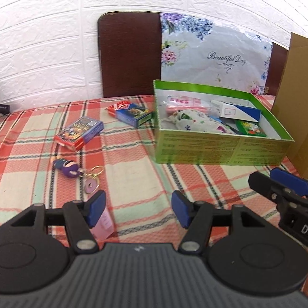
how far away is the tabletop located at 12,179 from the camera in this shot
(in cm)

23.3 cm or so.

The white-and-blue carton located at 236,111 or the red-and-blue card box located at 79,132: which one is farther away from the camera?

The white-and-blue carton.

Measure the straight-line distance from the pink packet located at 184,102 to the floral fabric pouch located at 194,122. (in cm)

approx 7.1 cm

